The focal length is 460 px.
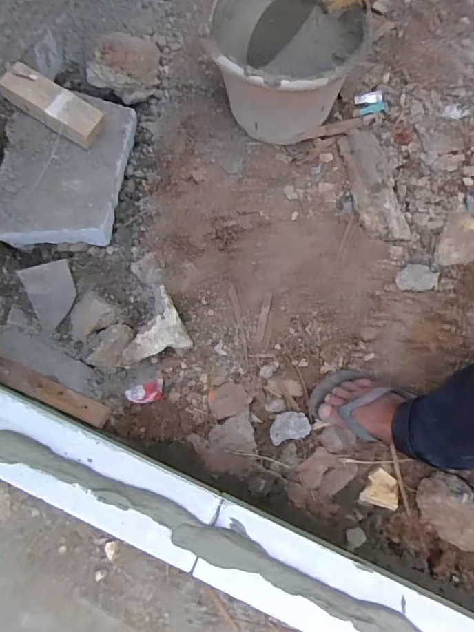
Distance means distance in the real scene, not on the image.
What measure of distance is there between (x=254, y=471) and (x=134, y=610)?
2.960 feet

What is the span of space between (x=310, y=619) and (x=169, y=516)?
211 millimetres

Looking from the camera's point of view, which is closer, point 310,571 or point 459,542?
point 310,571

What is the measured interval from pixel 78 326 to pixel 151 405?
8.39 inches

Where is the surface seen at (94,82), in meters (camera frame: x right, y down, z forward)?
(-0.257, -0.421, 0.821)

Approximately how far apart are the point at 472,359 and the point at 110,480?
1.958 feet

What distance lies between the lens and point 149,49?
2.765ft

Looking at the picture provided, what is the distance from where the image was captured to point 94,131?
2.594 feet

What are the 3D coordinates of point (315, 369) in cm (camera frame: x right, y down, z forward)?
(14.2, 9.7, 82.7)

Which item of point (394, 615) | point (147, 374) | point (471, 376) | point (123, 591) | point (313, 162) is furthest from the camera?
point (123, 591)

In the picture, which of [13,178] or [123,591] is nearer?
[13,178]

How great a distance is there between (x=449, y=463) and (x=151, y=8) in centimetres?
97.3

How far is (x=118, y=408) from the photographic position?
0.812 metres

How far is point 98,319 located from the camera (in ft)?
2.844

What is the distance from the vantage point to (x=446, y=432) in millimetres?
672

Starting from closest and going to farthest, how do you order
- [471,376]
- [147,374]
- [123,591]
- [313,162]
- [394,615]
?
[394,615] → [471,376] → [313,162] → [147,374] → [123,591]

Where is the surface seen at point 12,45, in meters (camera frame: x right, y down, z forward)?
(-0.368, -0.442, 0.744)

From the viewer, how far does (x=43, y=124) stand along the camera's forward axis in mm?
795

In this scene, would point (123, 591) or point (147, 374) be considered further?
point (123, 591)

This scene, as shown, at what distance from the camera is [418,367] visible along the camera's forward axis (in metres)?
0.816

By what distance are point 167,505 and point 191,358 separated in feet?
1.083

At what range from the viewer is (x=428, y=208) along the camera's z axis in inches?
29.51

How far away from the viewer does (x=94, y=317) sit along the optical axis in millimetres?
867
